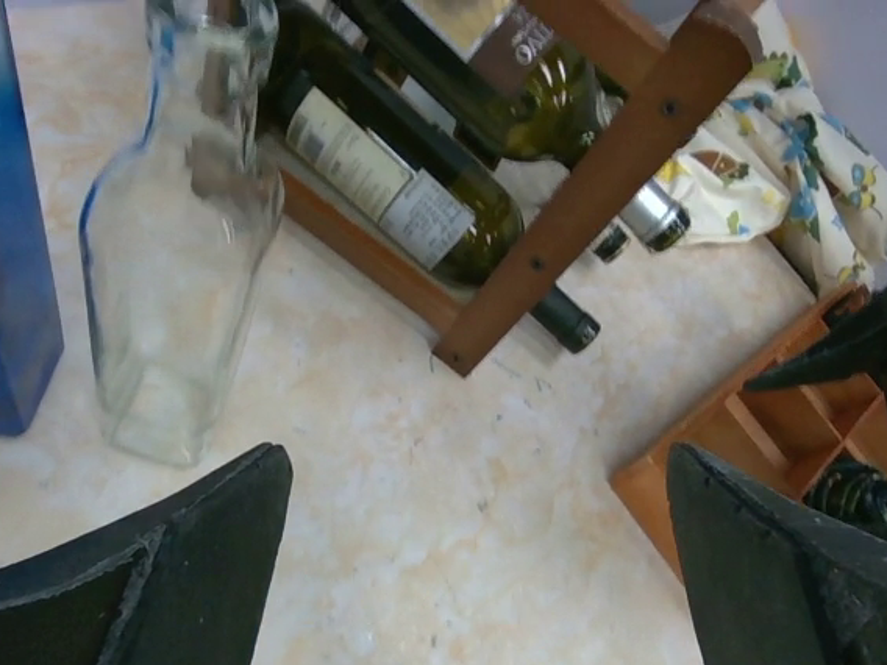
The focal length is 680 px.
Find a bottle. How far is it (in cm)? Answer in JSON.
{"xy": [383, 155], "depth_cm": 41.2}
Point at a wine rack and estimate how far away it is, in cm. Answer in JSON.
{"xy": [778, 433], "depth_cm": 55.0}
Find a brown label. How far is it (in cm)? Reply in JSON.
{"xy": [520, 38], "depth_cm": 32.9}
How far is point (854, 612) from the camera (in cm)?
7.4
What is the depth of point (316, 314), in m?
0.43
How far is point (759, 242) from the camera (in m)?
0.68
